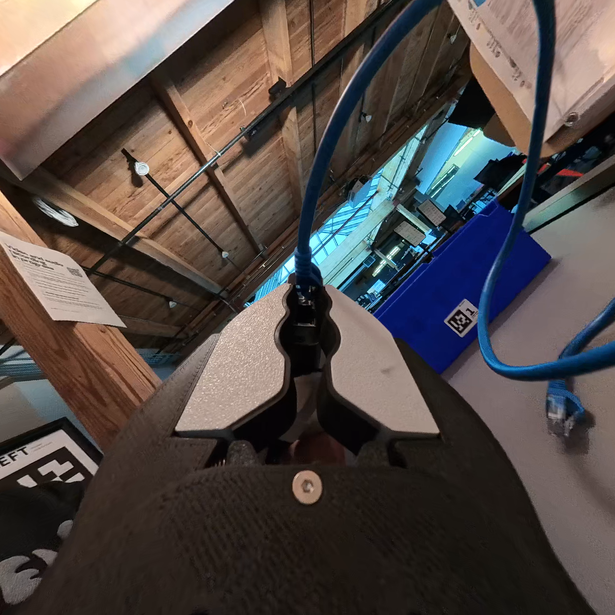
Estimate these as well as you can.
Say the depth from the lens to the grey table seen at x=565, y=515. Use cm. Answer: 11.3
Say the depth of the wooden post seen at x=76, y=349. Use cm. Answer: 79.6
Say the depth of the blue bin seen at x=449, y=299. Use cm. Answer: 32.2
